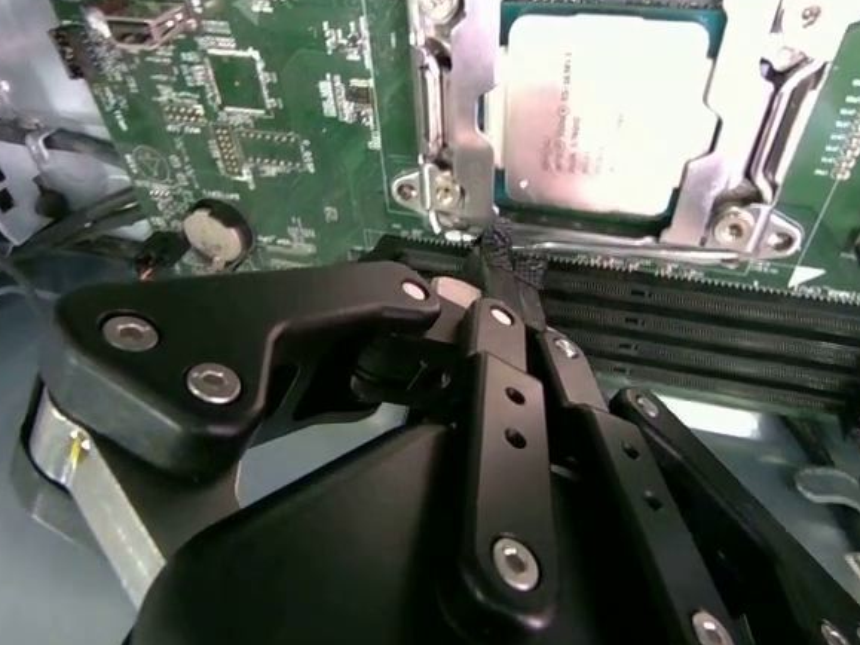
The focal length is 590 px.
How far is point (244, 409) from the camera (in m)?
0.071
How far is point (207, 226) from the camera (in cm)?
18.4
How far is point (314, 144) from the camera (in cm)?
16.0
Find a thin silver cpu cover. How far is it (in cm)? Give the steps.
Pixel: (606, 124)
Edges: (506, 113), (717, 117)
Size in the image = sqrt((717 - 506)**2 + (117 - 113)**2) = 211 px
Real size ~ 4.4 cm
Depth = focal length * real size / size in the image = 590 * 4.4 / 211 = 12.3 cm
